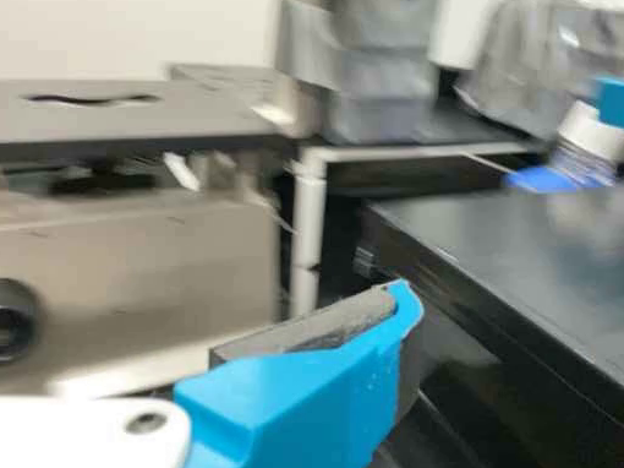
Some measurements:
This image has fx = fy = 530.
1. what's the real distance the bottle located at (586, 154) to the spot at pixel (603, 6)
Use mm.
138
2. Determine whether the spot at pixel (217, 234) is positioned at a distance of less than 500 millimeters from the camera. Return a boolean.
True
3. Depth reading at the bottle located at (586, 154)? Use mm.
375
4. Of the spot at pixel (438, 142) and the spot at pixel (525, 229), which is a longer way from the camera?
spot at pixel (438, 142)
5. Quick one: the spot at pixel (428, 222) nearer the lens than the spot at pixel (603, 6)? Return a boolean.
True
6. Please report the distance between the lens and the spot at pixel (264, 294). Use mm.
398
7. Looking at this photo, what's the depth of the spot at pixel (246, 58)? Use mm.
943
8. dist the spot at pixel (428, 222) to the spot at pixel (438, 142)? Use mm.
186
